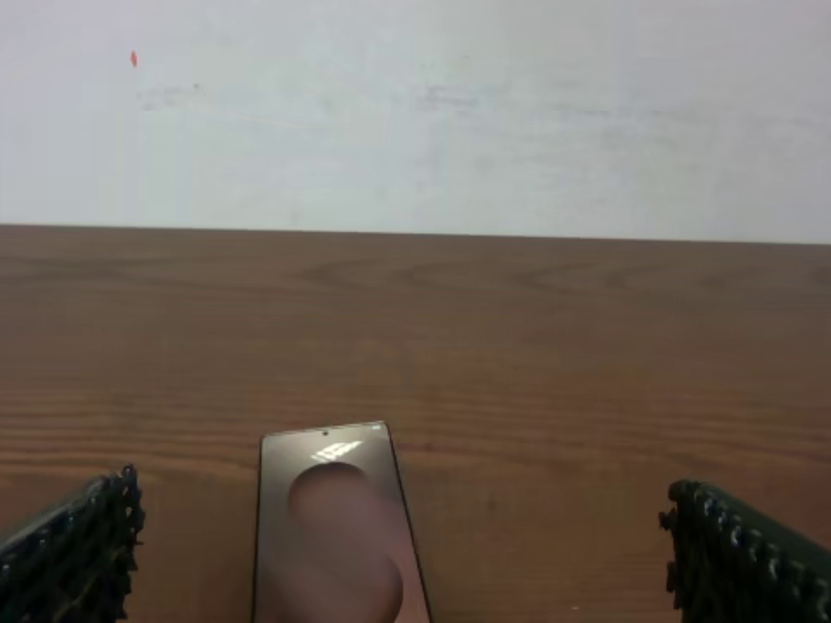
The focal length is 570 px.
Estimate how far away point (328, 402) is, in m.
0.37
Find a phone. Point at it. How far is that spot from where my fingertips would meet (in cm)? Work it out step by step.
Where the fingertips would meet: at (412, 511), depth ~ 9.5 cm
Phone: at (338, 570), depth ~ 25.9 cm
Forward = object depth - fingertip depth = 25.9 - 9.5 = 16.4 cm
Right of the fingertips ~ -3.6 cm
Down from the fingertips ~ 8.6 cm
Distance = sqrt(forward**2 + right**2 + down**2) = sqrt(16.4**2 + (-3.6)**2 + 8.6**2) = 18.9 cm
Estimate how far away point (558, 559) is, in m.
0.28
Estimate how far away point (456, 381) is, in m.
0.40
